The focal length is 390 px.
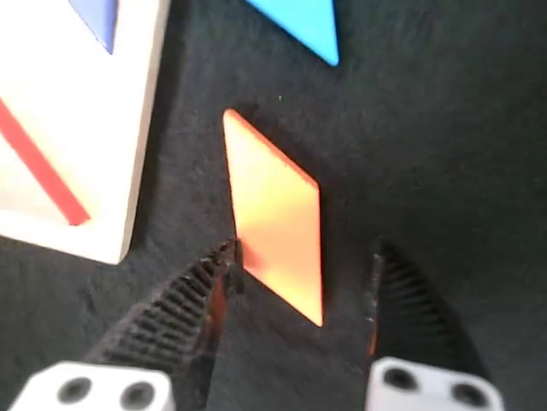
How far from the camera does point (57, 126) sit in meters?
0.114

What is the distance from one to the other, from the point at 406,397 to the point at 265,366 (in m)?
0.084

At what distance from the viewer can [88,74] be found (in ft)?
0.355

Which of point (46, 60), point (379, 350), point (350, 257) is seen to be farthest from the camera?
point (350, 257)

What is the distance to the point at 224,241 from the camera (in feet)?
0.415

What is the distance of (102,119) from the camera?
4.38 inches

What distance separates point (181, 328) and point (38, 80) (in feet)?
0.263

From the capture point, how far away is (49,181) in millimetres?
117

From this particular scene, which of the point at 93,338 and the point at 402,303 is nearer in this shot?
the point at 402,303

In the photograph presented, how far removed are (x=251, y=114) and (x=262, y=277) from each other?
2.13 inches

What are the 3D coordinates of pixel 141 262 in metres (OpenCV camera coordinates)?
(-0.043, 0.022, 0.133)

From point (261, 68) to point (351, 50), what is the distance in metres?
0.025

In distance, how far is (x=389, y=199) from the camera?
0.396ft

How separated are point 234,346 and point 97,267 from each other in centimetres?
5.7

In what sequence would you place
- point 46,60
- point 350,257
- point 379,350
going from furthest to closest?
point 350,257
point 46,60
point 379,350

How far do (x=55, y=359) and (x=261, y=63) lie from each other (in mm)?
134

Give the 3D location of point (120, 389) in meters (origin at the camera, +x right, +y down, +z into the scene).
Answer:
(-0.028, 0.035, 0.073)

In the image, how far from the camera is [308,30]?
9.9 centimetres

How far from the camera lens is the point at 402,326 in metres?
0.090

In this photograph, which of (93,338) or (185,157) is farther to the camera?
(93,338)

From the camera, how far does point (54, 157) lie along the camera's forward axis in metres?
0.117

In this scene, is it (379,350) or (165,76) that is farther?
(165,76)

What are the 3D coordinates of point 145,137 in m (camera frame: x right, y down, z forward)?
(-0.036, -0.018, 0.114)
